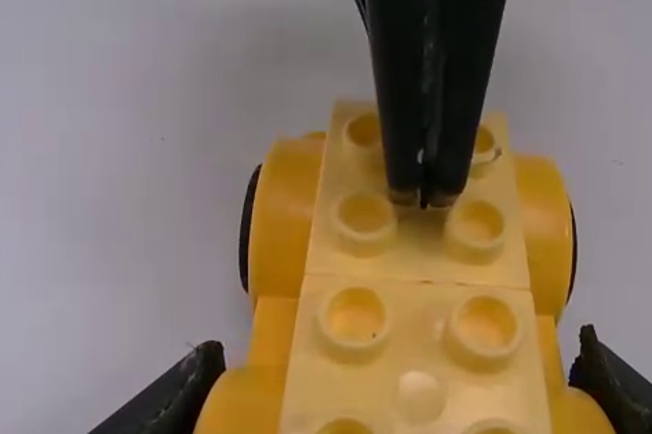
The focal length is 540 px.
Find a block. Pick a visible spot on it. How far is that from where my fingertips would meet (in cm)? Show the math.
Where the fingertips would meet: at (389, 375), depth ≈ 9.5 cm
Block: at (416, 405), depth ≈ 6.2 cm
Ahead = object depth - fingertip depth = 6.2 - 9.5 = -3.3 cm
Right of the fingertips ≈ 0.3 cm
Down from the fingertips ≈ -0.8 cm
Straight-line distance = √(ahead² + right² + down²) = √((-3.3)² + 0.3² + (-0.8)²) = 3.4 cm
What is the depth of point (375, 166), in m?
0.083
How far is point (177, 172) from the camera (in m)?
0.134
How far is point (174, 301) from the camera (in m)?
0.112
